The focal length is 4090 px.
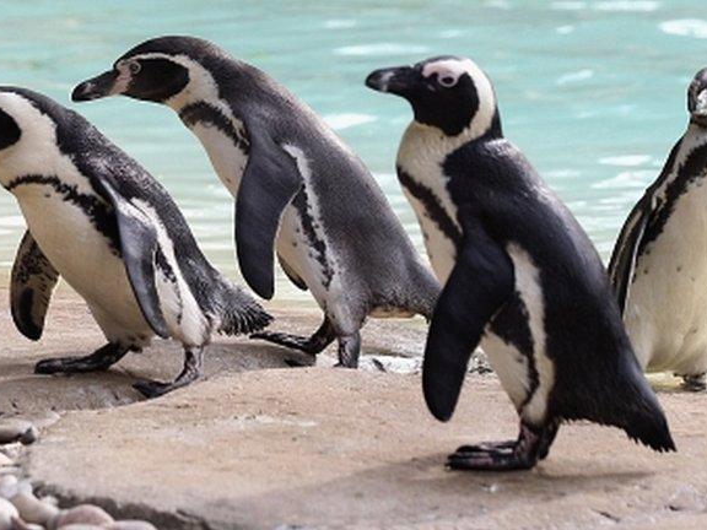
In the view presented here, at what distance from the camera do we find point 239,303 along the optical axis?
941cm

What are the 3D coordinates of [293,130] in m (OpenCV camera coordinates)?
(-0.14, -0.31, 9.30)

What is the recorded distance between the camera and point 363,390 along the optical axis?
8.10 meters

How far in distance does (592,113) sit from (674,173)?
11.0 m

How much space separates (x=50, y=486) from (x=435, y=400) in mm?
661

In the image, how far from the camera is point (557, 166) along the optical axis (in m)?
17.7

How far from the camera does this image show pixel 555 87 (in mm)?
21341

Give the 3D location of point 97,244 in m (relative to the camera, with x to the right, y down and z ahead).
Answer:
(-0.55, -0.04, 8.75)

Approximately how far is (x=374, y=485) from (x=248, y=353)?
2.85m

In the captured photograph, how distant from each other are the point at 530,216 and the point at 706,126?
8.01 ft

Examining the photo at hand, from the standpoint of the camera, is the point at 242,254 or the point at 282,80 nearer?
the point at 242,254

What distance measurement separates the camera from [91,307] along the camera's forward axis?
9132mm

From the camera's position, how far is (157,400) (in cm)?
799

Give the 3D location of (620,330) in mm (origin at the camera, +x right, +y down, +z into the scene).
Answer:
(449, 110, 6882)

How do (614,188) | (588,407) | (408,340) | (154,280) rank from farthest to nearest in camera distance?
(614,188) > (408,340) > (154,280) > (588,407)

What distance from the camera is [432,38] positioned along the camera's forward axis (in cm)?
2357

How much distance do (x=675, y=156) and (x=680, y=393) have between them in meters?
0.56

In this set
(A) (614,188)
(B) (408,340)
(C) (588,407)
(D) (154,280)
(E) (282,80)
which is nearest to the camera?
(C) (588,407)

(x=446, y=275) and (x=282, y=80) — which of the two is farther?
(x=282, y=80)

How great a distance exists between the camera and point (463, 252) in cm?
671

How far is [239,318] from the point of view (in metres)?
9.39

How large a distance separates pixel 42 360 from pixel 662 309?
1412mm

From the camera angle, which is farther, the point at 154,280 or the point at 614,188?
the point at 614,188
